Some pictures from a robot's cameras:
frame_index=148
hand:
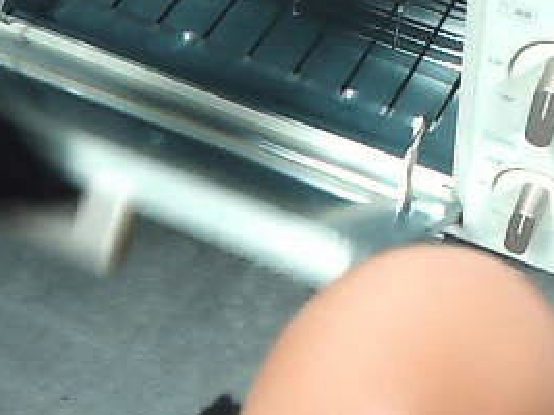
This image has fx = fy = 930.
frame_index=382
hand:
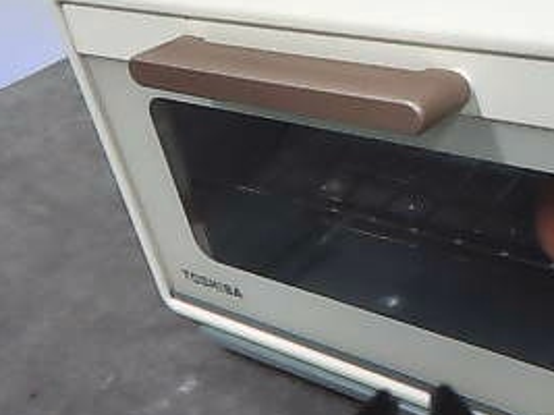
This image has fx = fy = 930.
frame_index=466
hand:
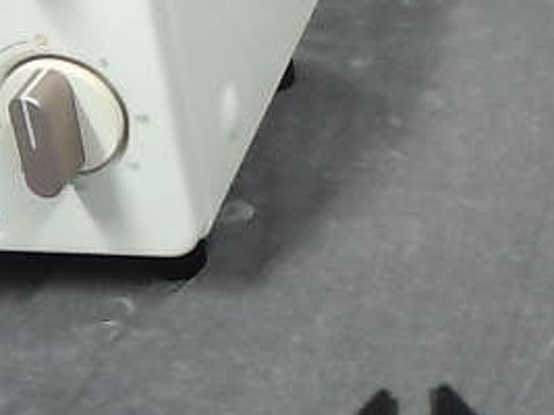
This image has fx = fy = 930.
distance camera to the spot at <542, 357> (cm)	28.4
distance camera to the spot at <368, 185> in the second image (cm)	52.8
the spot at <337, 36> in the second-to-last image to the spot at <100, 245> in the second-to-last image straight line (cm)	36.0
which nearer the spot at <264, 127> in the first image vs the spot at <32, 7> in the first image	spot at <264, 127> in the first image
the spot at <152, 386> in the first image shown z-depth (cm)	44.0
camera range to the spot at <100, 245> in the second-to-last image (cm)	63.9
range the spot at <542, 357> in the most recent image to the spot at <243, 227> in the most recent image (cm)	12.8
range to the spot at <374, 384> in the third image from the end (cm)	8.8
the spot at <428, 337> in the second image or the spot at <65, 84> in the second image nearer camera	spot at <428, 337> in the second image
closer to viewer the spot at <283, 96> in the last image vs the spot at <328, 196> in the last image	spot at <328, 196> in the last image
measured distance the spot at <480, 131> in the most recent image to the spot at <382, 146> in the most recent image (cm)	4.4
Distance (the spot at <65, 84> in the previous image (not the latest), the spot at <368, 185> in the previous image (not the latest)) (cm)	48.7
